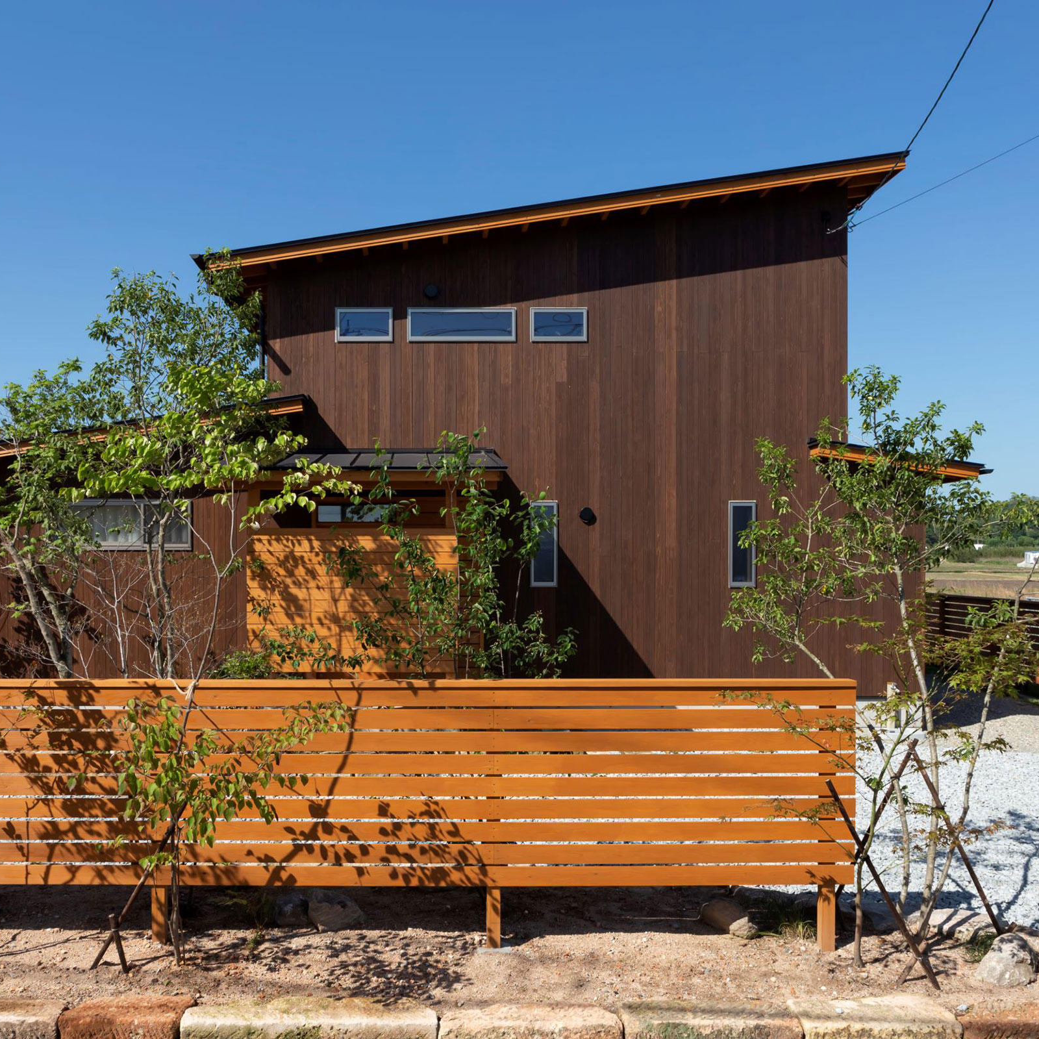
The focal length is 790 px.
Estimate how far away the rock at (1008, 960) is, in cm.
357.2
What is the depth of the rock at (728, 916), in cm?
404.7
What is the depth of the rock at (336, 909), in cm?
405.5
